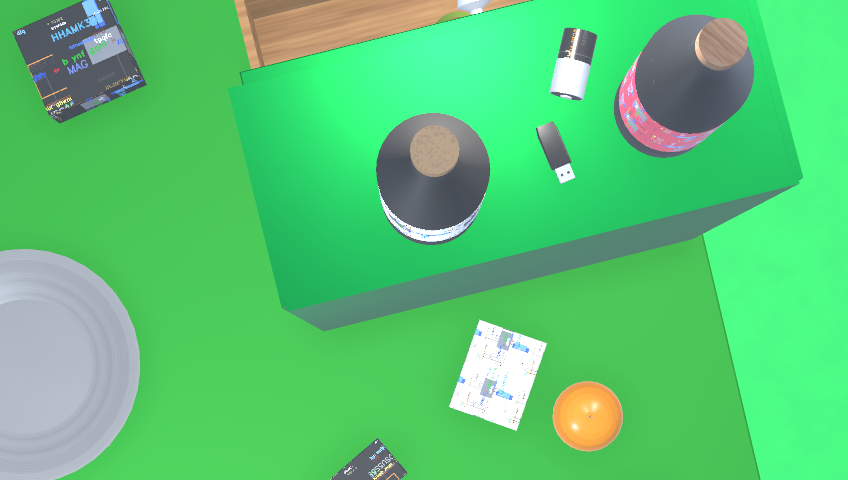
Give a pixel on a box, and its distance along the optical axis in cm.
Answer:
[497, 375], 211.3 cm

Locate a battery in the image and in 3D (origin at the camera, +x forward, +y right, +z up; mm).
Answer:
(573, 63), at (1525, 112, 132)

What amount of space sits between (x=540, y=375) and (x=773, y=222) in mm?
890

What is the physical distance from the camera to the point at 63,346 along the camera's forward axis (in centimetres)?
213.1

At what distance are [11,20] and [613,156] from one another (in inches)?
33.85

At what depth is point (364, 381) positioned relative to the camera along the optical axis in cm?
213.4

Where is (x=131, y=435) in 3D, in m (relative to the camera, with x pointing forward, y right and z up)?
(2.129, -0.305, -0.204)

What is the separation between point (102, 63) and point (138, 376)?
324mm

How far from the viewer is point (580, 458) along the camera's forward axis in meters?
2.129

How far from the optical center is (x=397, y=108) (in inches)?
60.95

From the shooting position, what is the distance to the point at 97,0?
2.096 metres

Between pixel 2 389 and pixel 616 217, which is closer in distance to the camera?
pixel 616 217

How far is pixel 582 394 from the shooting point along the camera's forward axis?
2074mm

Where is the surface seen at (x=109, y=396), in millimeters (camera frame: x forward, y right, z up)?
(2119, -326, -162)

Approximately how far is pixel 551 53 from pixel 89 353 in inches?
30.54

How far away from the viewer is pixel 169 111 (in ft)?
7.063

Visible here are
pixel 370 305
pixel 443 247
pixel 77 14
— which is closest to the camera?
pixel 443 247

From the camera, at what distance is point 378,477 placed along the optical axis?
2.099 metres

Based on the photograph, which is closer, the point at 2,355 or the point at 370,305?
the point at 370,305
